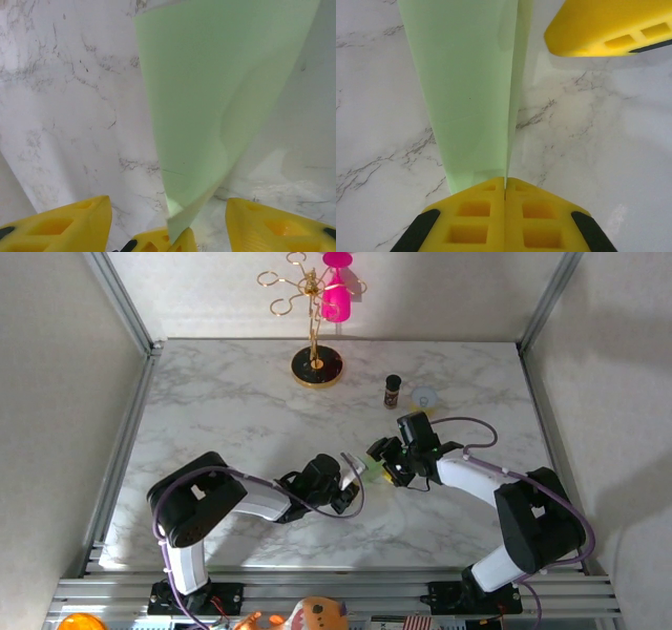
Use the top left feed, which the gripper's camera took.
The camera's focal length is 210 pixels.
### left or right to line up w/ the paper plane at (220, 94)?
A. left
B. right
B

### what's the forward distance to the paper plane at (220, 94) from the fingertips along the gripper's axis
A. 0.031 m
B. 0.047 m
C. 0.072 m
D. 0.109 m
A

